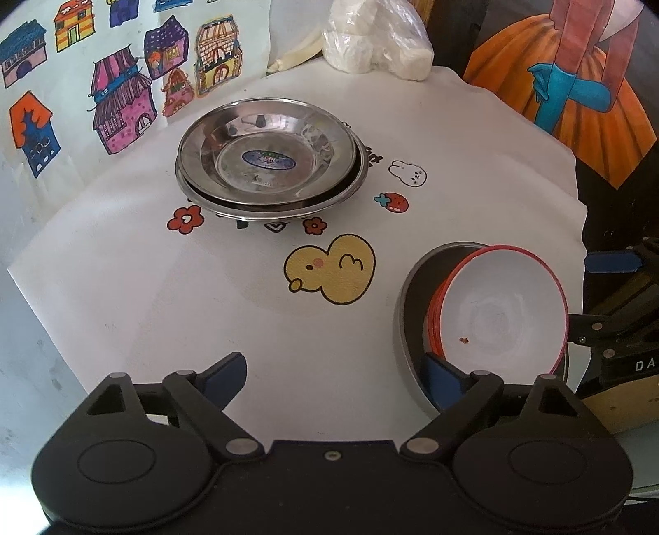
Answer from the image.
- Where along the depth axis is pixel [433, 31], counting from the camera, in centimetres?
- From the viewpoint of this photo, pixel [433, 31] is 59 centimetres away.
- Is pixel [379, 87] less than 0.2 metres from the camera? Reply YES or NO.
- NO
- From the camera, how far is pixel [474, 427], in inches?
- Pixel [474, 427] is at a depth of 3 inches.
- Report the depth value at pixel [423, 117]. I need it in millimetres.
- The distance between the lens and pixel [423, 117] is 379 millimetres.
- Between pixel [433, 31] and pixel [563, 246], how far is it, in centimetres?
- The actual distance between pixel [563, 246] and pixel [433, 31] is close to 71 centimetres.
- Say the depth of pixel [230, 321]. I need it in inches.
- The distance between the lens and pixel [230, 321] is 8 inches.
